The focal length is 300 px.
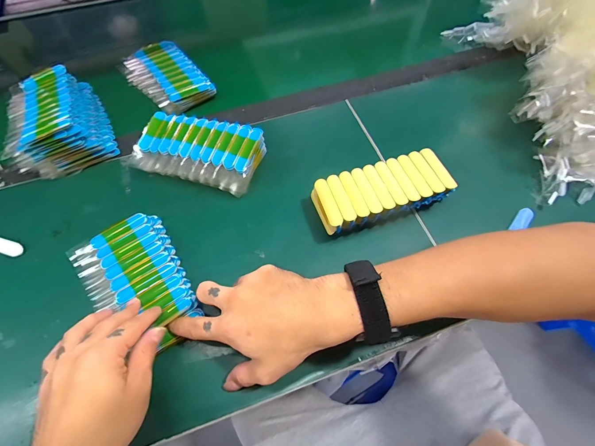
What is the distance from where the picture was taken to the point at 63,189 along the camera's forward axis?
0.39m

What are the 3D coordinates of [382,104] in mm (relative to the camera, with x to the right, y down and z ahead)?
(136, -188, 478)

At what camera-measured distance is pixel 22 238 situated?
363 millimetres

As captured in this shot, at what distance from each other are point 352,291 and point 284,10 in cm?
229.2

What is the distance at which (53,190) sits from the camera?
392 mm

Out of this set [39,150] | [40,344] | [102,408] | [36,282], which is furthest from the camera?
[39,150]

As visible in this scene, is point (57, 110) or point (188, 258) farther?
point (57, 110)

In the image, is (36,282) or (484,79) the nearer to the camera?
(36,282)

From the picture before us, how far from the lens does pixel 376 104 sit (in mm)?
476

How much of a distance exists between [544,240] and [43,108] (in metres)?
0.58

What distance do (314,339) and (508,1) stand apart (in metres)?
0.59

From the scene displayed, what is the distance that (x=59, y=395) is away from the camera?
0.697ft

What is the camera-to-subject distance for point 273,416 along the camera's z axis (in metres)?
0.47

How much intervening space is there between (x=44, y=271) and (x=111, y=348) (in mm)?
188

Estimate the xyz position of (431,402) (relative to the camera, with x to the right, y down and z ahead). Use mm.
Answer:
(209, 280, 467)

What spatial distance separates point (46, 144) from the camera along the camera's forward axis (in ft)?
1.23

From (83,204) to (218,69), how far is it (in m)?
1.35

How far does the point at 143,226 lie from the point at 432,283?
310mm

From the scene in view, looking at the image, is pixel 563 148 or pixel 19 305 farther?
pixel 563 148

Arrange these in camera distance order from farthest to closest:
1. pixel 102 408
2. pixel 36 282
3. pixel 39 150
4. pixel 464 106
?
pixel 464 106
pixel 39 150
pixel 36 282
pixel 102 408

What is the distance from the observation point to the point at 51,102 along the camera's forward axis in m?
0.40

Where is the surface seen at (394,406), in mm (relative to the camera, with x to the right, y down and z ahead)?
(152, 290, 474)

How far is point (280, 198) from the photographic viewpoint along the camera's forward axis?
0.39 metres
